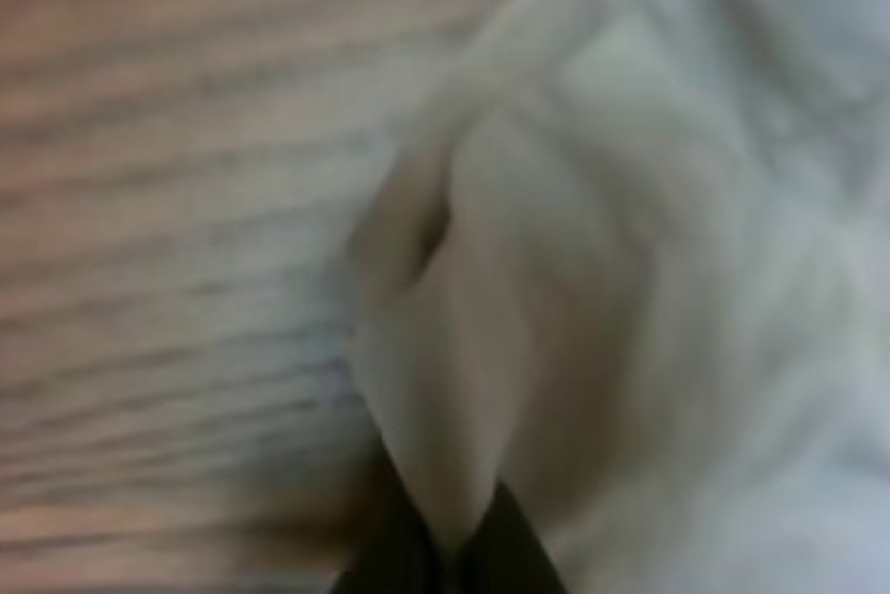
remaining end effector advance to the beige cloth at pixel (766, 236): 2.4 cm.
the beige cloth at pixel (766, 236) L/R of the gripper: Right.
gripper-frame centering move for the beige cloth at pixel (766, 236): Right by 4.5 cm; up by 3.0 cm.
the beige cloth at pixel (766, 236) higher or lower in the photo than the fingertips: Higher.
